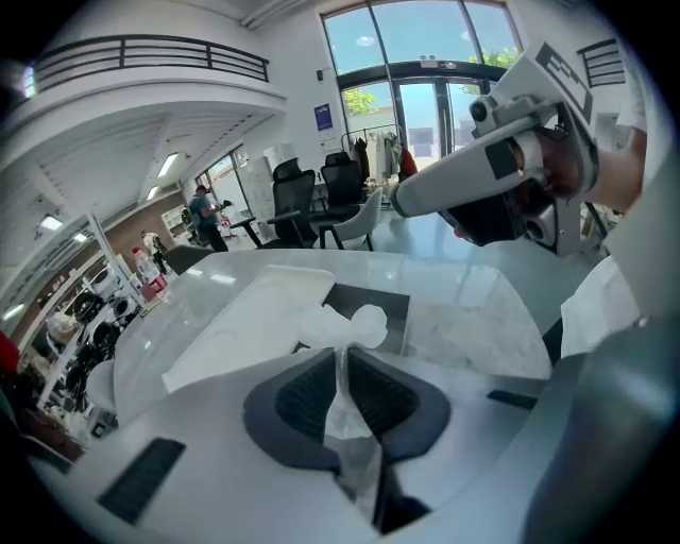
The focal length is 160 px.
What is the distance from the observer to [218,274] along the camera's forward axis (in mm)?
486

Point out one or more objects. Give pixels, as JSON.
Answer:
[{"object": "crumpled white paper wad", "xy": [355, 325]}]

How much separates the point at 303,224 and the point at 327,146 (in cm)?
225.5

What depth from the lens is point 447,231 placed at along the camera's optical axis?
2.006 m

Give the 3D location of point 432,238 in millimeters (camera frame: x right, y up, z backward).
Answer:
(1231, 423, -1930)

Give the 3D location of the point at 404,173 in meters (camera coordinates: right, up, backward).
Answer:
(1.017, 1.534, -2.215)

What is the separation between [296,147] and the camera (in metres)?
2.631

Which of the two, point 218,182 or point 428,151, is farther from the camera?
point 218,182

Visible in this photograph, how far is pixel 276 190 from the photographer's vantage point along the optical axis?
133.8 cm

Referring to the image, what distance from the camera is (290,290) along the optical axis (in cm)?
22.5

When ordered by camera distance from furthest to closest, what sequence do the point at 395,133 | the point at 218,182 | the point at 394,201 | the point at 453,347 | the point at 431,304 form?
the point at 218,182 → the point at 395,133 → the point at 431,304 → the point at 453,347 → the point at 394,201

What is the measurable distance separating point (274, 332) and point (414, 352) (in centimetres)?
17.9

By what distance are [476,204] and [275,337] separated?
8.67 inches

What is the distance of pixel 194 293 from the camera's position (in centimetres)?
41.4

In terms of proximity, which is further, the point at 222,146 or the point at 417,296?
the point at 222,146

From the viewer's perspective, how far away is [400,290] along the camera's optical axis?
0.941 feet

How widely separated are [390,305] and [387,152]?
2.804 meters

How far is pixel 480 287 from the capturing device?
0.247 meters
